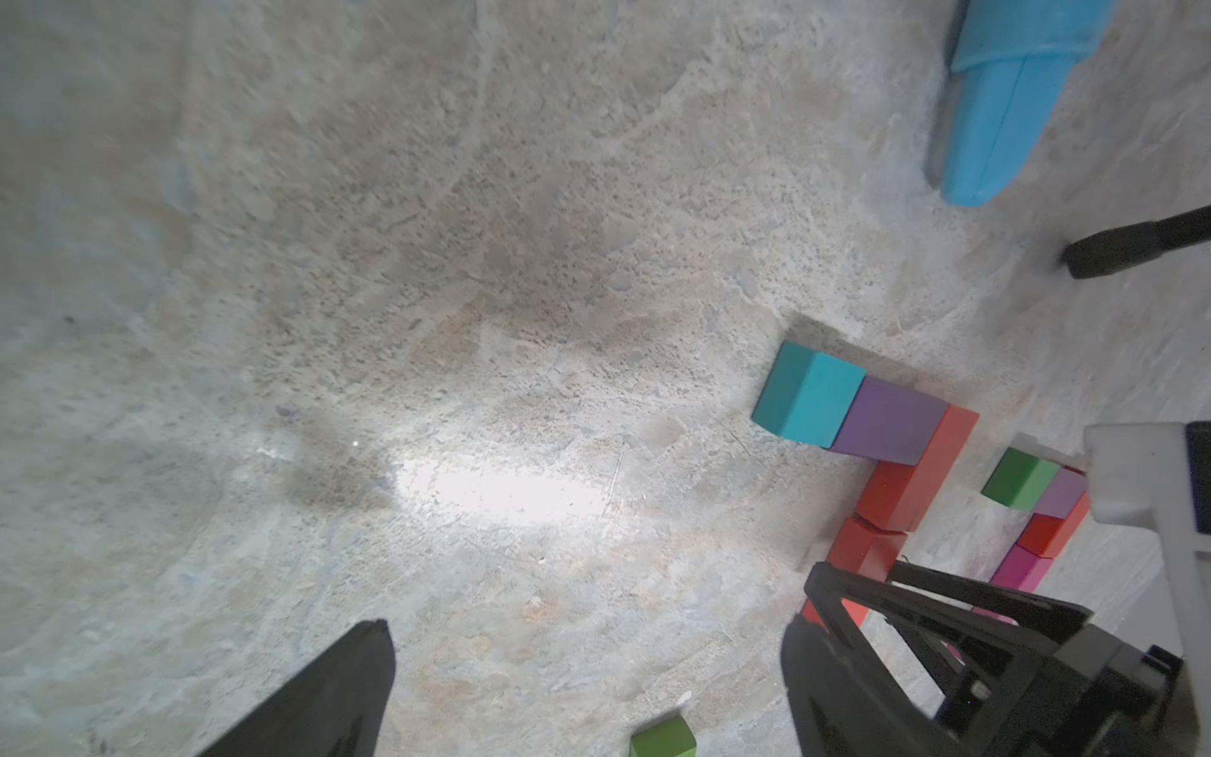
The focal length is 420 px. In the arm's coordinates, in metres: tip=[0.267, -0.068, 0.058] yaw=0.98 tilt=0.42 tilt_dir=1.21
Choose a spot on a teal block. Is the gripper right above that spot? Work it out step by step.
Teal block: at (809, 399)
Going straight down, the gripper lands at: (533, 512)
Offset right in the picture ≈ 0.094 m
Offset up in the picture ≈ 0.027 m
Picture right, in the arm's axes = (cos(yaw), sin(yaw)) = (cos(0.98), sin(0.98)) = (0.557, 0.830)
Picture up, in the arm's axes = (-sin(yaw), cos(yaw)) = (-0.830, 0.557)
Move = offset right × picture right + offset up × picture up = 0.094 × (0.557, 0.830) + 0.027 × (-0.830, 0.557) = (0.030, 0.093) m
Goal = tip + move = (0.267, -0.068) + (0.030, 0.093) = (0.297, 0.025) m
Length of the move = √(0.030² + 0.093²) = 0.098 m
Lined up (within 0.02 m)? 0.098 ≥ 0.02, so no
